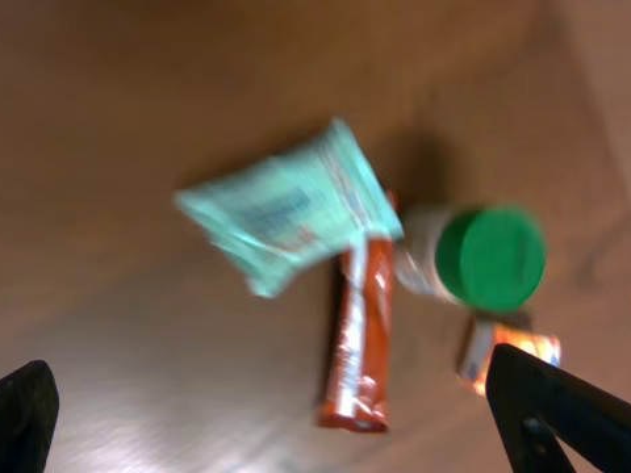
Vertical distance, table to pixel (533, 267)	8 cm.
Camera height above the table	30 cm.
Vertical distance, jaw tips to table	21 cm.
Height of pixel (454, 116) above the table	0 cm.
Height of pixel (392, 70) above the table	0 cm.
